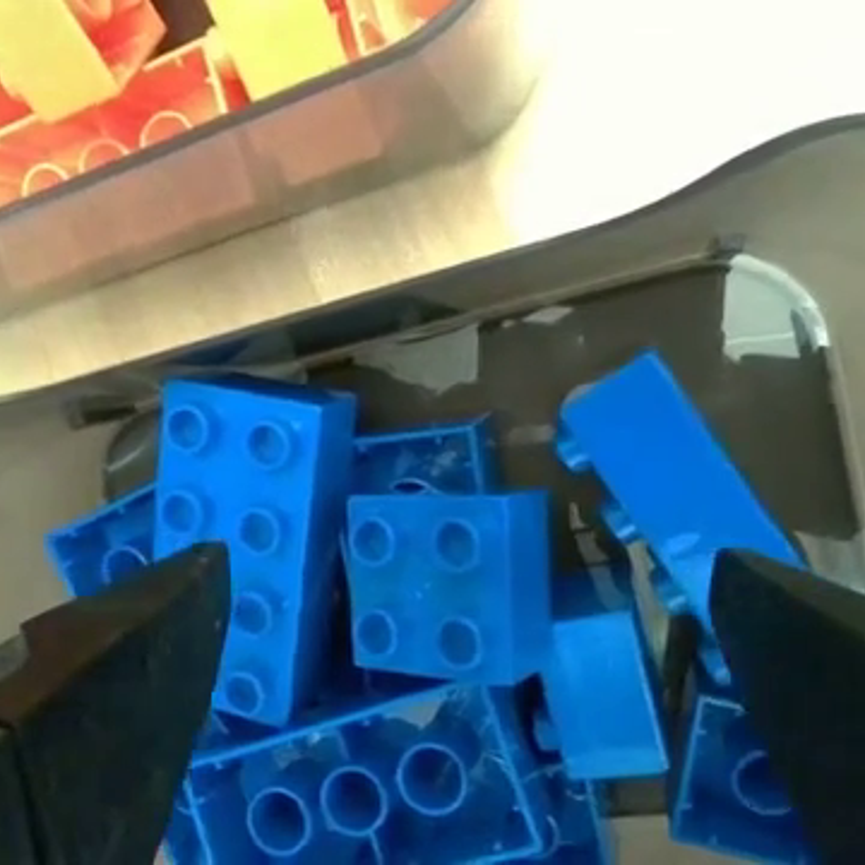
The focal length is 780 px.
Left of the end effector or right of it, where's the blue brick near (635, 436)?
Right.
Looking at the image, how far left or right of the fingertips is the blue block near (255, 436)?
1.5 inches to the left.
Say the depth of the blue brick near (635, 436).
5.3 inches.
In the tool frame, what's the up-or-down component of the offset to the blue brick near (635, 436) from the tool axis?
0.4 inches up.
